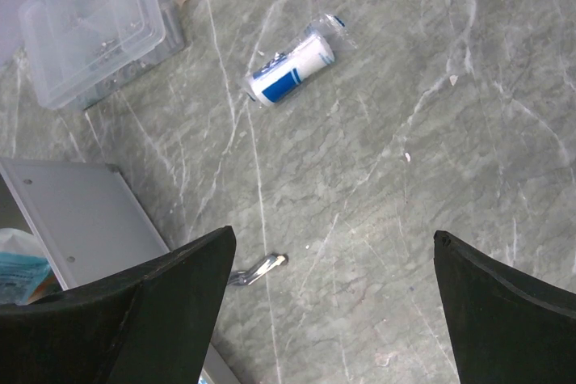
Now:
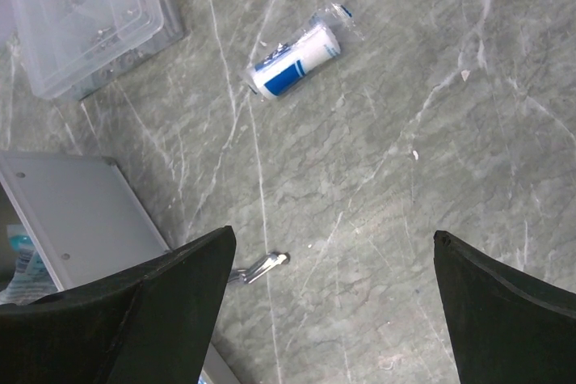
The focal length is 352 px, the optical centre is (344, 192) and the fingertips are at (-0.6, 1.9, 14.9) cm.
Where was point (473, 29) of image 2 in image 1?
[460, 36]
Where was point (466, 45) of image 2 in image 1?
[454, 52]
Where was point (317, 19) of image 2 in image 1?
[311, 29]
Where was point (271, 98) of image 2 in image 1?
[268, 104]
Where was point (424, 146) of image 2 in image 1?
[416, 149]
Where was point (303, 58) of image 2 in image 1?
[299, 66]
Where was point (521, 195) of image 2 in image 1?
[509, 193]
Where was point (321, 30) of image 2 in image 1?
[316, 39]
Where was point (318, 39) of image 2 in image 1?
[313, 48]
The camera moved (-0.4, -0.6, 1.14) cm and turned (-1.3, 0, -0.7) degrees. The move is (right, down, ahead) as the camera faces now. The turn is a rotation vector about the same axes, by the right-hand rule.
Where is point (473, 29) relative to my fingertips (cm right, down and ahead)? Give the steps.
In image 1: (460, 36)
Lens distortion: small
Without the rotation = (460, 36) rotated by (1.3, 0, 0.7) degrees = (463, 28)
Parallax in x = 463 - 473 = -10 px
Pixels from centre = 463 - 344 = 119 px
Depth = (focal length * move right - pixels from centre * move ahead) / parallax = (352 * (-0.4) - 119 * 1.14) / (-10) = (-140.8 - 135.66) / (-10) = -276.46 / (-10) = 27.6 cm
Right of the camera ≈ 10.3 cm
Down from the camera ≈ -12.9 cm
Offset = (right, down, depth) - fingertips = (10.3, -12.9, 27.6) - (-0.6, 1.9, 14.9) = (10.9, -14.8, 12.7) cm
Between the fingers? no
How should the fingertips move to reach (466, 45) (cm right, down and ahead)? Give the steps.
In image 1: (454, 52)
Lens distortion: small
Without the rotation = (454, 52) rotated by (1.3, 0, 0.7) degrees = (457, 44)
Parallax in x = 457 - 466 = -9 px, too small to triangulate
Estimated depth ≈ 27.7 cm
Right of the camera = (x - centre x) * depth / focal length = (466 - 344) * 27.7 / 352 = 9.6 cm
Down from the camera = (y - centre y) * depth / focal length = (45 - 192) * 27.7 / 352 = -11.6 cm
Offset = (right, down, depth) - fingertips = (9.6, -11.6, 27.7) - (-0.6, 1.9, 14.9) = (10.2, -13.5, 12.8) cm
Between the fingers? no
